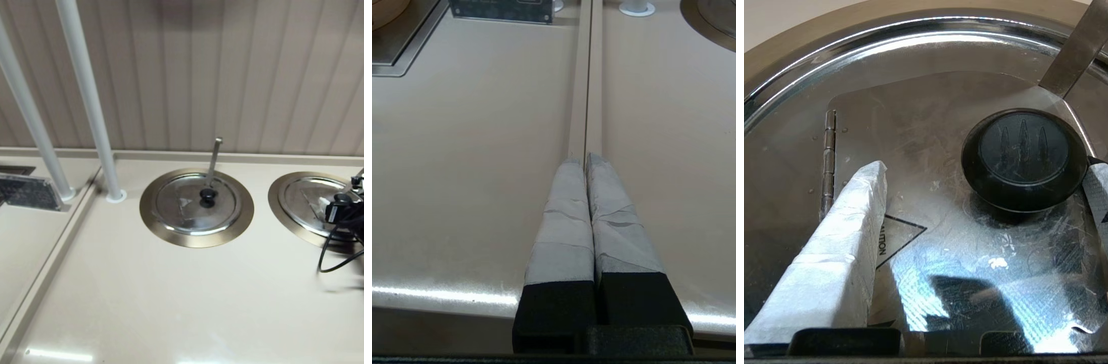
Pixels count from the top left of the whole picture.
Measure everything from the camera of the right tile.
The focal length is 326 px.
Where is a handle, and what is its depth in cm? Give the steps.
Position in the image: (1084, 45)
Endpoints: (1072, 31), (1099, 51)
Apparent size = sqrt((1099 - 1072)^2 + (51 - 31)^2) = 34 px
Physical size ≈ 1.4 cm
Distance = focal length * physical size / apparent size = 326 * 1.4 / 34 = 13.4 cm
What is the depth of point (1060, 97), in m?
0.155
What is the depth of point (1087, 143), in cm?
14.2
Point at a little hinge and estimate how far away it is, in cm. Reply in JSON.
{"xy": [828, 151], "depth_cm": 14.3}
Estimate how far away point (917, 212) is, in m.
0.121
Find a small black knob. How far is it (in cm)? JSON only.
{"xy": [1025, 160], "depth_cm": 11.0}
